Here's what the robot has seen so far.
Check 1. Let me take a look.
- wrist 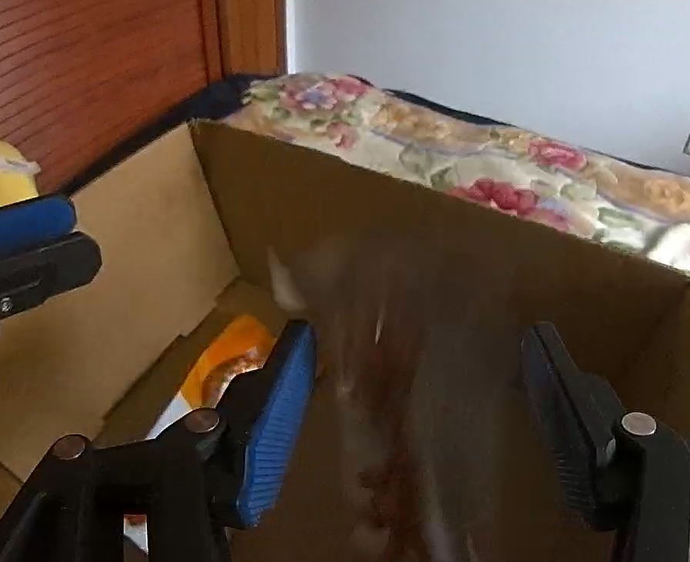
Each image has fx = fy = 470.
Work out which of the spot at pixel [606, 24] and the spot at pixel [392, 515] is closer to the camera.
The spot at pixel [392, 515].
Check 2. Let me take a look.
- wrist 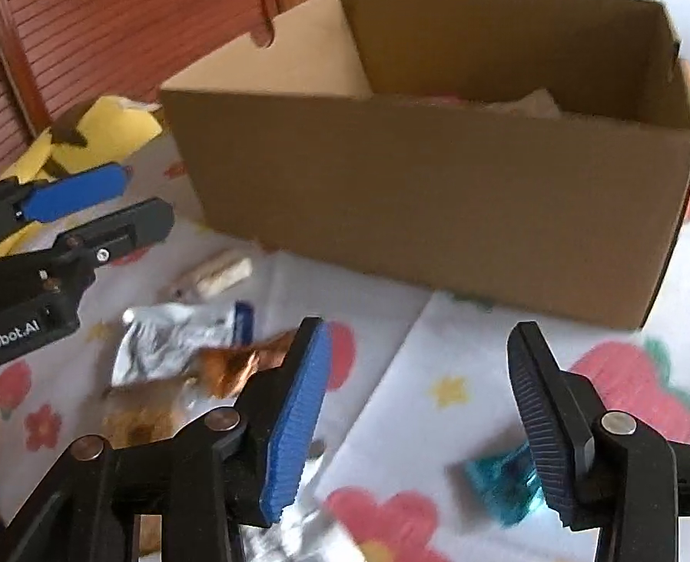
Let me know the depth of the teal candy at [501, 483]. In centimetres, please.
17.8 centimeters.
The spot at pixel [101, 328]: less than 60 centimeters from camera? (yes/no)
Yes.
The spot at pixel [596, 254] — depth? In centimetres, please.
19.0 centimeters.
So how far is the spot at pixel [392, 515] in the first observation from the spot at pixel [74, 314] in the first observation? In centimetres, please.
19.9 centimeters.
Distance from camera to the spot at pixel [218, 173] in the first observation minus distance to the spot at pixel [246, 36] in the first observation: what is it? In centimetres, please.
-137.5 centimeters.
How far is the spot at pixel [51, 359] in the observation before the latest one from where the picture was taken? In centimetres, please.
22.7 centimeters.
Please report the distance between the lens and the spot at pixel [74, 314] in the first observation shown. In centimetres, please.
23.7 centimeters.
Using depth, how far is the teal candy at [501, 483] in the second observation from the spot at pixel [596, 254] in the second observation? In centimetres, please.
10.9 centimeters.
